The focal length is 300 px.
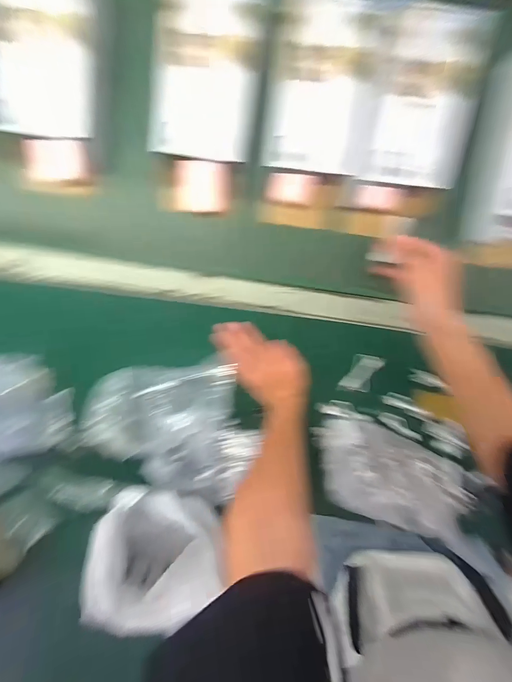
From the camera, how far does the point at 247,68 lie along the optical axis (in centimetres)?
37.9

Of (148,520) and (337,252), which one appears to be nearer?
(337,252)

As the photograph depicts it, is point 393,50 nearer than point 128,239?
Yes

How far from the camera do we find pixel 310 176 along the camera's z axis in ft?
1.394

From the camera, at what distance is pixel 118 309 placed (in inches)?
28.74

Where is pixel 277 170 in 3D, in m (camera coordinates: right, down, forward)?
(0.030, -0.239, 0.426)

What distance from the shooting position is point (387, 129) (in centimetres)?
39.0

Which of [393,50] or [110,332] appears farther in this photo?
[110,332]

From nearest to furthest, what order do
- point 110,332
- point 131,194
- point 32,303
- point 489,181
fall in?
point 489,181 < point 131,194 < point 32,303 < point 110,332

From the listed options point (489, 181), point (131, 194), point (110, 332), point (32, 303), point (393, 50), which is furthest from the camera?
point (110, 332)

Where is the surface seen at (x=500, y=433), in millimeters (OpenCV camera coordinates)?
(288, 109, 358)

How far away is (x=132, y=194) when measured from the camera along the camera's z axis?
515 millimetres

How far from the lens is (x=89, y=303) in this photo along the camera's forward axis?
68.3 cm

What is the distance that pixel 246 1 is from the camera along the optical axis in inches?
13.85

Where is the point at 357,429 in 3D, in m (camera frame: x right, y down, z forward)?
(0.164, 0.144, 0.493)

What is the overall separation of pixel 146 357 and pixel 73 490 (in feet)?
3.442

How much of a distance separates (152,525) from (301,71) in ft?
4.959

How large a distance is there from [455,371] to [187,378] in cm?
38.8

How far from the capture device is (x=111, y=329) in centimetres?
72.0

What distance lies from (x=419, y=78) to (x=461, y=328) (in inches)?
12.00

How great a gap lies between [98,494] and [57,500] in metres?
0.164

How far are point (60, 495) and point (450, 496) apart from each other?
5.094 ft

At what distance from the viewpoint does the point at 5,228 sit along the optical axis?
1.702 feet
